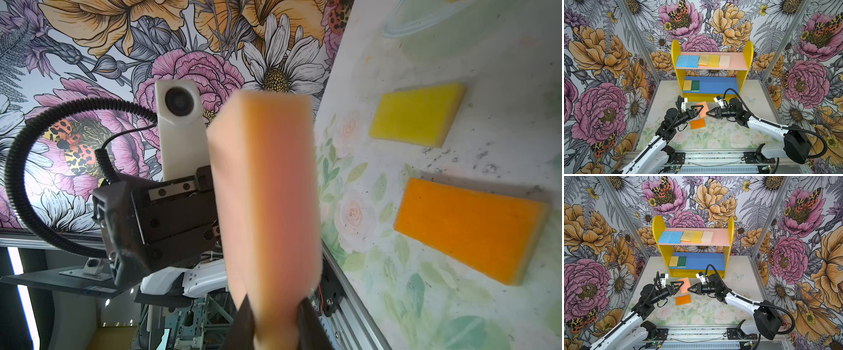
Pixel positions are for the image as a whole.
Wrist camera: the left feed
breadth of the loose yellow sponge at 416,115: 7 cm
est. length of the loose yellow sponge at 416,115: 11 cm
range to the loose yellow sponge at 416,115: 27 cm
